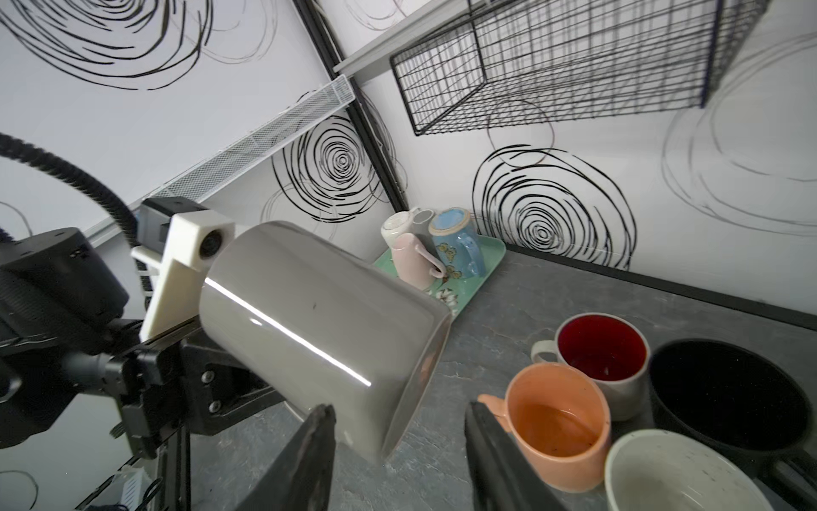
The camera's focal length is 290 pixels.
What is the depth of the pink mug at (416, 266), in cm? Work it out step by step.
Real size ≈ 11.5 cm
Opposite edges: (394, 242), (432, 283)
Size in pixels = √((432 − 394)² + (283 − 242)²) = 56 px
Depth = focal length × real size / size in pixels = 290 × 11.5 / 56 = 59.6 cm
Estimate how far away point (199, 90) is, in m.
0.57
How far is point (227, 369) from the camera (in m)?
0.20
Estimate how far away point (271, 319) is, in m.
0.13
